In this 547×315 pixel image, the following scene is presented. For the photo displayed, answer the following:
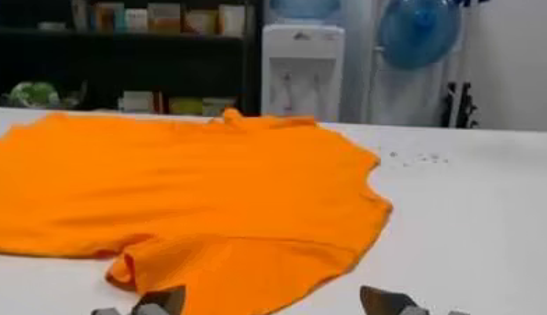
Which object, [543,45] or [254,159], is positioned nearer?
[254,159]

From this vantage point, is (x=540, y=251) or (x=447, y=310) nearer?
(x=447, y=310)

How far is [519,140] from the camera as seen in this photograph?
732 mm

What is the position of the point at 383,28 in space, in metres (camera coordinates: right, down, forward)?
(0.395, -0.465, 1.712)

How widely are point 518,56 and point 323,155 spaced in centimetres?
172.1

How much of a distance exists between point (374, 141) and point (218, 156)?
0.814 feet

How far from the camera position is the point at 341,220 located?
0.442 m

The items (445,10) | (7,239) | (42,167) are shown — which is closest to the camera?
(7,239)

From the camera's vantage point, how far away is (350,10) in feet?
6.569

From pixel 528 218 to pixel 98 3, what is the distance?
2053 mm

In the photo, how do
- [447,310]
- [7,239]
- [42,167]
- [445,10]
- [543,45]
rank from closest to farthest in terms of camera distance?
[447,310], [7,239], [42,167], [445,10], [543,45]

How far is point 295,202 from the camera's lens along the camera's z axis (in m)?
0.476

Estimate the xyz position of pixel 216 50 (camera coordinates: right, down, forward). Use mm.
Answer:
(-260, -481, 2100)

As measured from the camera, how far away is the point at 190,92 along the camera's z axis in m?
2.174

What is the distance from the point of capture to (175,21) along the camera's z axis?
197.8 centimetres

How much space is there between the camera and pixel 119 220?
0.429 metres

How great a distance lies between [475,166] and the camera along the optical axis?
1.997 ft

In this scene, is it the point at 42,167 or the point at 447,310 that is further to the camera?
the point at 42,167

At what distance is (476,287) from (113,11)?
2.034 metres

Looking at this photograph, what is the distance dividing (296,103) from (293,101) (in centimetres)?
1.6

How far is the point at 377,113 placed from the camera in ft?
6.968

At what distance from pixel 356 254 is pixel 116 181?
0.289 m

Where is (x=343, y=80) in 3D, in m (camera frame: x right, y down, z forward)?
(0.311, -0.342, 2.088)
